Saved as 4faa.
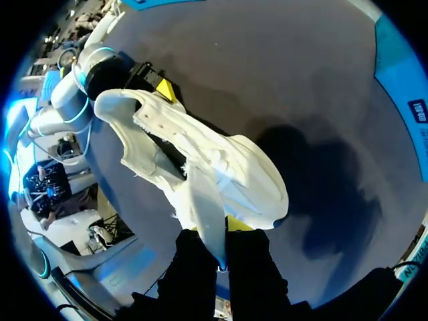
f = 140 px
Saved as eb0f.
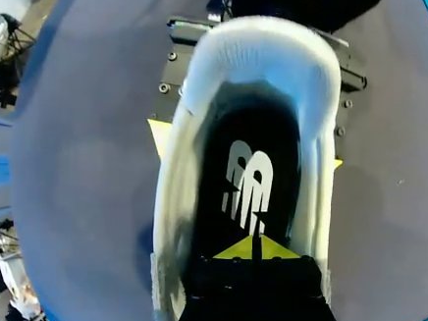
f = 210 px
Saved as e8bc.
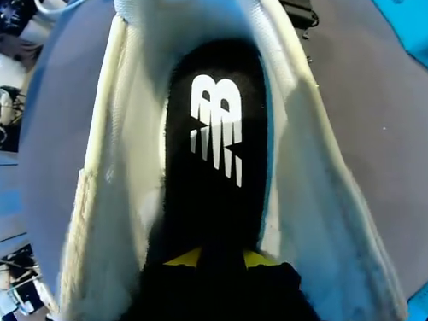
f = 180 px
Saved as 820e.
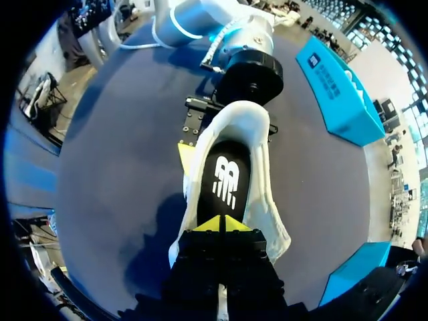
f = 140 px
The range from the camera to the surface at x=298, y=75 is 353 millimetres.
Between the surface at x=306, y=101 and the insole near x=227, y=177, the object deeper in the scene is the surface at x=306, y=101.
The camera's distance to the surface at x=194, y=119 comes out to 164 millimetres.
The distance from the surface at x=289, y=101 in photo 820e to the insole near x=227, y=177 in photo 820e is 259 millimetres.
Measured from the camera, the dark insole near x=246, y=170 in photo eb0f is 119 millimetres away.
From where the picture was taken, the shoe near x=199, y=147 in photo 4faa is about 128 millimetres away.
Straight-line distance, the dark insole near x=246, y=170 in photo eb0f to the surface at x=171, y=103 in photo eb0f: 58 millimetres.
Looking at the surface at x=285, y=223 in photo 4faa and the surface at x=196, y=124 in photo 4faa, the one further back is the surface at x=285, y=223 in photo 4faa.
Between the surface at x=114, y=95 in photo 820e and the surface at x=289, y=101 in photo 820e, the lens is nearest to the surface at x=114, y=95 in photo 820e.
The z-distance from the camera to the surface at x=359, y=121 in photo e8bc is 118 millimetres.
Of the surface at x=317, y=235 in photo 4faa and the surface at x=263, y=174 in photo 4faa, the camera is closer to the surface at x=263, y=174 in photo 4faa.
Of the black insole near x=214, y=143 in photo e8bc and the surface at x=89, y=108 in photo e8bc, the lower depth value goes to the black insole near x=214, y=143 in photo e8bc.
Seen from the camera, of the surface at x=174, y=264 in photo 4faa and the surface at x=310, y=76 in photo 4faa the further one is the surface at x=310, y=76 in photo 4faa.
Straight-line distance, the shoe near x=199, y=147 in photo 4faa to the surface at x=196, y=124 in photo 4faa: 29 millimetres.
